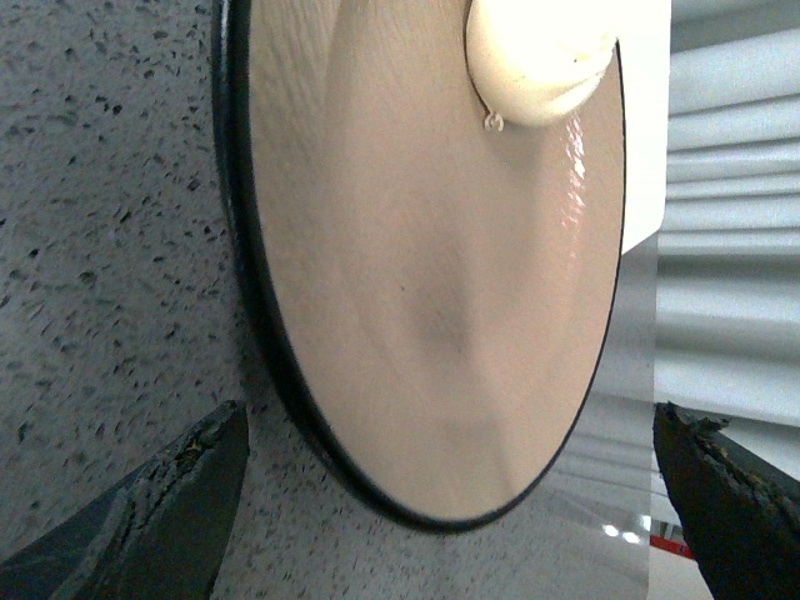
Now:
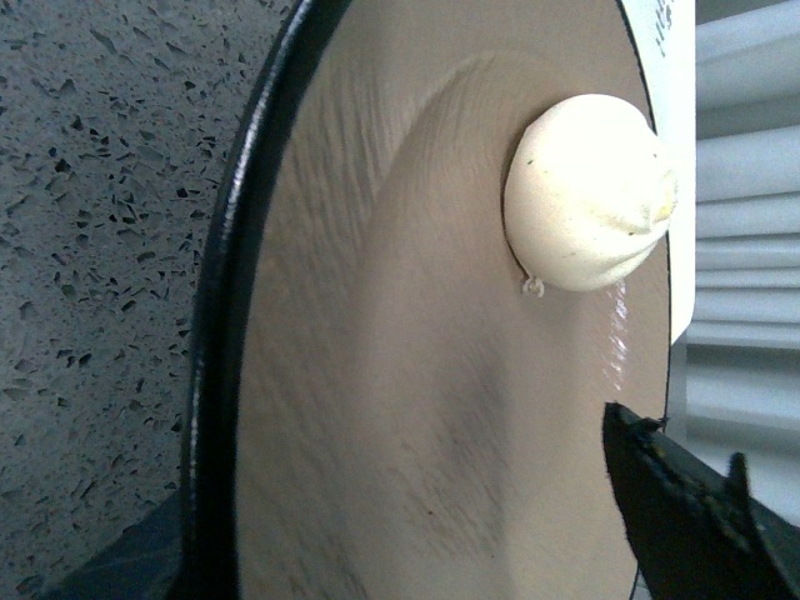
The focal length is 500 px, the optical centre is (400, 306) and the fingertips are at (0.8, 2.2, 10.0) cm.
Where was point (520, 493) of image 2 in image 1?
[484, 306]
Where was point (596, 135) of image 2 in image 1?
out of view
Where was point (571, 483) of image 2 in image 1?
[531, 305]
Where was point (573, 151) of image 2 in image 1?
out of view
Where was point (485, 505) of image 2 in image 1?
[451, 304]
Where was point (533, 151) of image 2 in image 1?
out of view
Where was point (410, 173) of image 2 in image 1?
out of view
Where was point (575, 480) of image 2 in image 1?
[534, 304]
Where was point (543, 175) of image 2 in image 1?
[497, 4]
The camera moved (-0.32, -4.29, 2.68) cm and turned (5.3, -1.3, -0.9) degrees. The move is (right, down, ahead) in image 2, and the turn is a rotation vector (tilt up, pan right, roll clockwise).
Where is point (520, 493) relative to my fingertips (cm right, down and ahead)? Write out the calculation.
In image 1: (484, 306)
Lens distortion: small
With the camera's turn undone = (484, 306) rotated by (-5.3, 1.3, 0.9) degrees = (496, 354)
Shift in y = 354 - 493 = -139 px
Pixels from centre = 354 - 306 = 48 px
Depth = (focal length * move down - pixels from centre * move ahead) / shift = (500 * (-4.29) - 48 * 2.68) / (-139) = (-2145 - 128.64) / (-139) = -2273.64 / (-139) = 16.4 cm
Right of the camera = (x - centre x) * depth / focal length = (520 - 400) * 16.4 / 500 = 3.9 cm
Down from the camera = (y - centre y) * depth / focal length = (493 - 306) * 16.4 / 500 = 6.1 cm
Offset = (right, down, depth) - fingertips = (3.9, 6.1, 16.4) - (0.8, 2.2, 10.0) = (3.1, 3.9, 6.4) cm
Is that point where the fingertips would close? no
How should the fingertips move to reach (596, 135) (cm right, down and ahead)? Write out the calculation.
In image 1: out of view, so can't triangulate
Depth by eye ≈ 12.9 cm
Right of the camera = (x - centre x) * depth / focal length = (596 - 400) * 12.9 / 500 = 5.1 cm
Down from the camera = (y - centre y) * depth / focal length = (135 - 306) * 12.9 / 500 = -4.4 cm
Offset = (right, down, depth) - fingertips = (5.1, -4.4, 12.9) - (0.8, 2.2, 10.0) = (4.3, -6.6, 2.9) cm
Is that point where the fingertips would close? no
